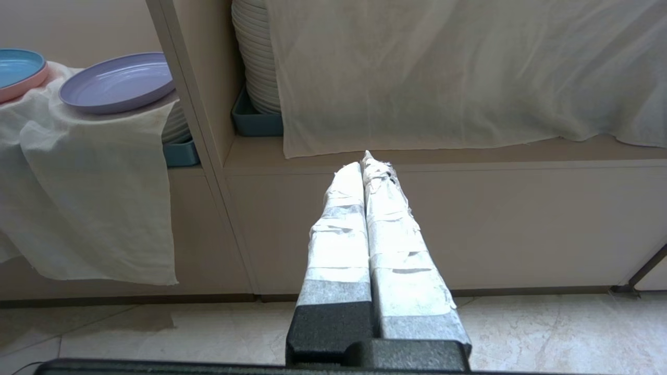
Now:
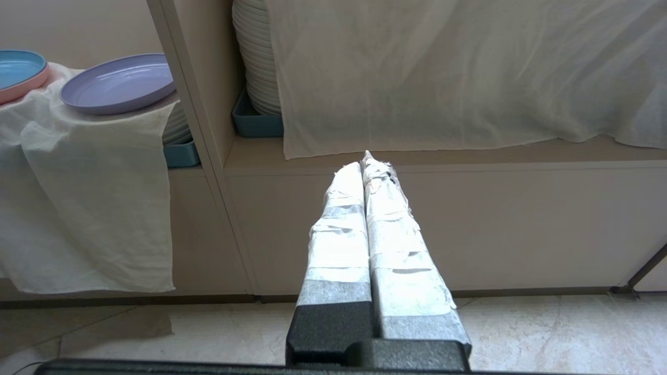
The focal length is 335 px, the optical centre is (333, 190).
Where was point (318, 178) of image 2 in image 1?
[318, 177]
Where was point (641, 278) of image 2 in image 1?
[642, 278]
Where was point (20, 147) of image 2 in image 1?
[19, 146]
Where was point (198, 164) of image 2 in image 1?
[197, 164]
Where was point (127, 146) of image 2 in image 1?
[127, 145]
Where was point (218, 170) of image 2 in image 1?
[218, 169]
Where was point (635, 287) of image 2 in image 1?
[636, 286]
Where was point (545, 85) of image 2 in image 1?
[546, 84]
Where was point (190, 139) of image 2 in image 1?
[190, 139]
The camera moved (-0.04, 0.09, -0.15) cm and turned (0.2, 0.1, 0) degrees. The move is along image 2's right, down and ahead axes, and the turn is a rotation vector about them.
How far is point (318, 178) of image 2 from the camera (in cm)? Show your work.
Same point in image 1: (318, 177)
Lens distortion: small
Corrected for the turn = (318, 177) rotated by (-0.2, -0.1, 0) degrees = (317, 178)
Shift in x = 317 - 318 = -1 px, too small to triangulate
Depth: about 51.9 cm
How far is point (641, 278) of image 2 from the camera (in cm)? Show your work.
Same point in image 1: (642, 278)
Lens distortion: small
Corrected for the turn = (642, 278) rotated by (-0.2, -0.1, 0) degrees = (641, 279)
Shift in y = 279 - 278 = 1 px, too small to triangulate
Depth: about 70.3 cm
